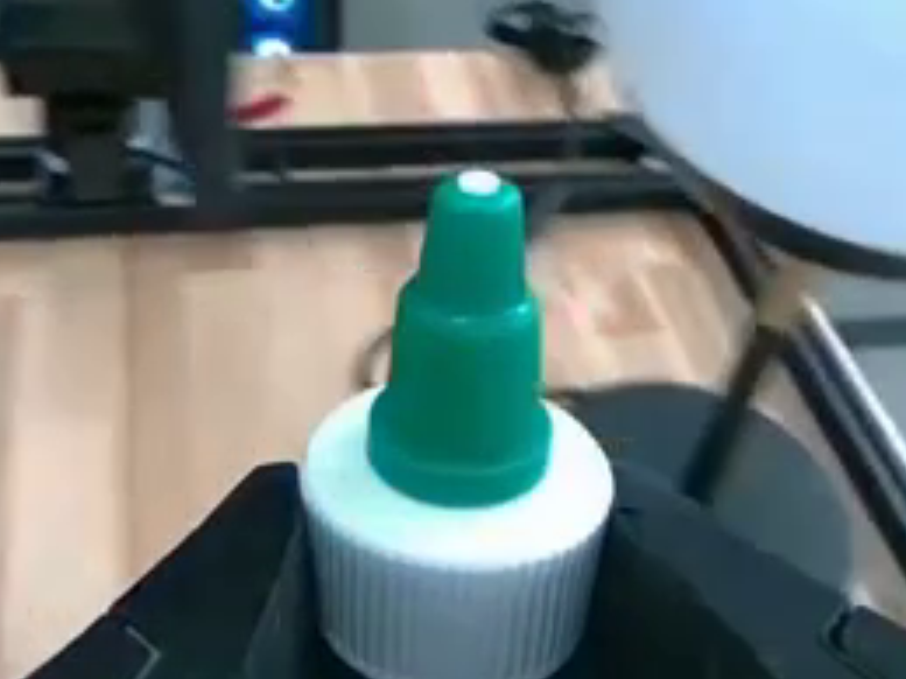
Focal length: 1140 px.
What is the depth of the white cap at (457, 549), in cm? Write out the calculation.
True span ≈ 2.3 cm
Endpoints: (309, 535), (595, 563)
Apparent span = √((595 − 309)² + (563 − 535)²) = 287 px
Depth = focal length × true span ÷ apparent span = 1140 × 2.3 ÷ 287 = 9.1 cm
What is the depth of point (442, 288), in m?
0.089
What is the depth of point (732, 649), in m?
0.070
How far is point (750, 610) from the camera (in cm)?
7.4
